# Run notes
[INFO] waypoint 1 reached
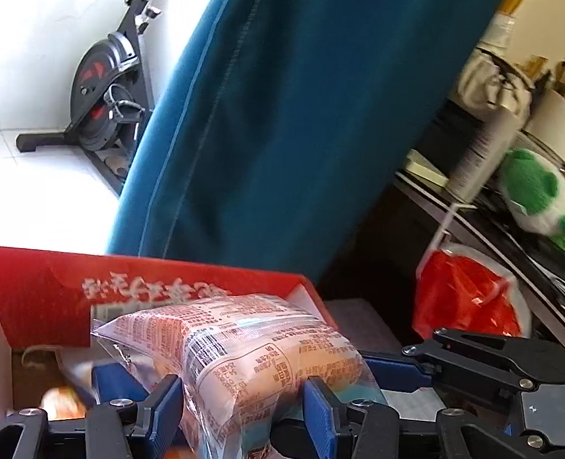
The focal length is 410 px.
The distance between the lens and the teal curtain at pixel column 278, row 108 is 40.9 cm.
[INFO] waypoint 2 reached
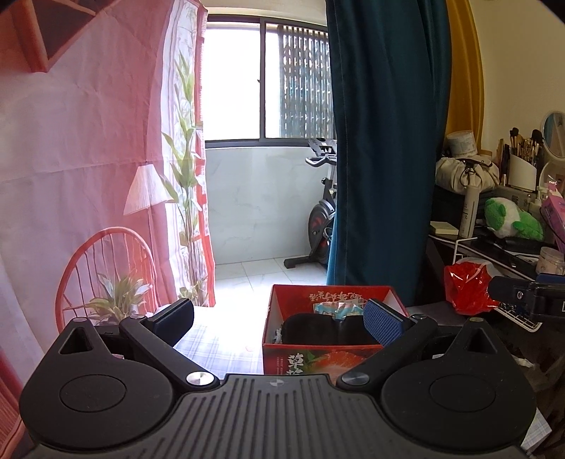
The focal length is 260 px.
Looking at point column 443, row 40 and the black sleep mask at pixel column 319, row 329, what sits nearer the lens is the black sleep mask at pixel column 319, row 329.
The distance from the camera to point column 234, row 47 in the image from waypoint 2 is 189.4 cm.
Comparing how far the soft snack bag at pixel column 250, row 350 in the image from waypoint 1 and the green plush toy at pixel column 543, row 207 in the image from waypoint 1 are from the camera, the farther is the green plush toy.
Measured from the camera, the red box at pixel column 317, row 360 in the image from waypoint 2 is 44.3 cm away.
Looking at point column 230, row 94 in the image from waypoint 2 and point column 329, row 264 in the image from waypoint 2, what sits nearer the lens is point column 329, row 264 in the image from waypoint 2.
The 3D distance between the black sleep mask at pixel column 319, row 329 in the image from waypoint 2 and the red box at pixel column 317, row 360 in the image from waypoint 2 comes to 6.3 cm.
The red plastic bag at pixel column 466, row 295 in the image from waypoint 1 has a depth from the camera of 42.8 cm.
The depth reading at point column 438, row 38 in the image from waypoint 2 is 59.2 cm.
